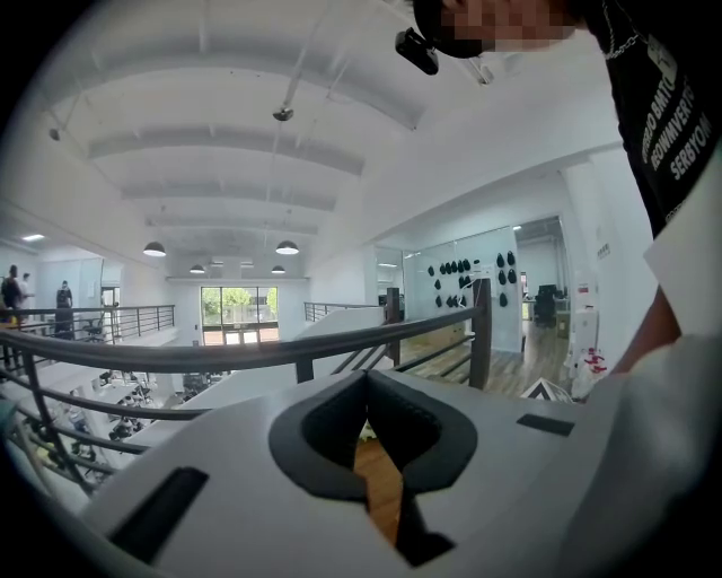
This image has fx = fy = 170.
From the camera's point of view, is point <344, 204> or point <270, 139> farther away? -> Point <344, 204>
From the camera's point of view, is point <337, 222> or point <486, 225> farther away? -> Point <337, 222>
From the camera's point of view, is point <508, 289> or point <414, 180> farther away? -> Point <508, 289>
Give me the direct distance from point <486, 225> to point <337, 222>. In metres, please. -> 3.39m
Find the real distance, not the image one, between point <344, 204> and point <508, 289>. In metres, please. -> 3.96m
